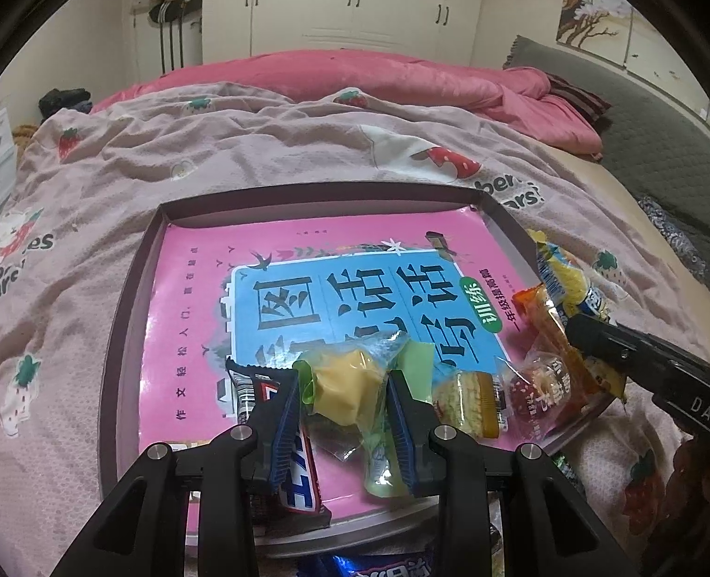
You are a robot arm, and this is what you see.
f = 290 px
- What's the camera depth reading for pixel 561,447?
- 102 mm or so.
- What's the depth to pixel 260,320?
- Roughly 164 mm.
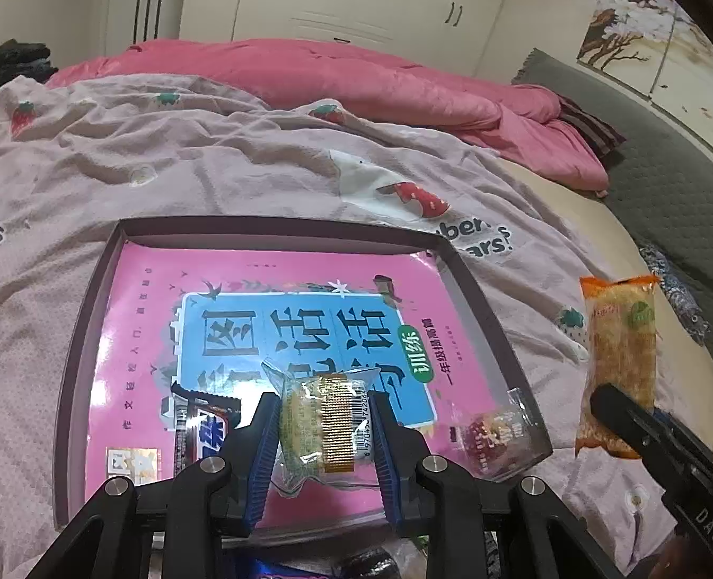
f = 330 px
- What's the camera depth reading for pixel 366,546?
- 138 mm or so.
- What's the depth to pixel 426,302?
- Roughly 285 mm.
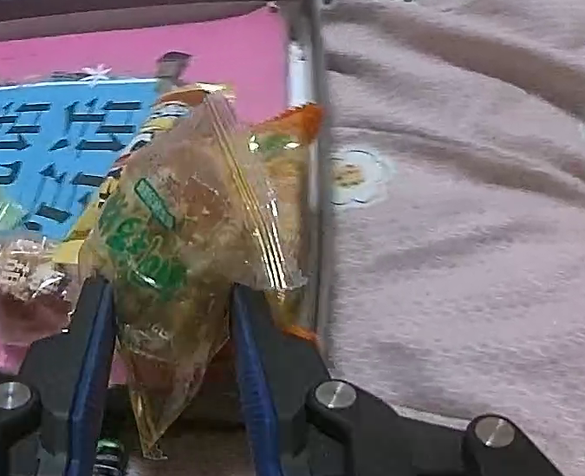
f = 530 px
- What's the camera depth reading for pixel 22,300?
- 154 mm or so.
- What's the depth to pixel 99,11?
- Roughly 280 mm.
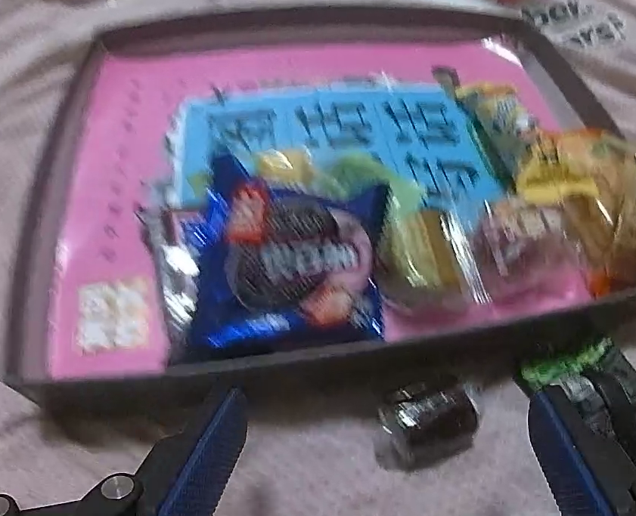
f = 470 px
- What's the camera depth reading for pixel 334,379?
- 164 mm or so.
- What's the depth to pixel 426,435?
- Roughly 147 mm.
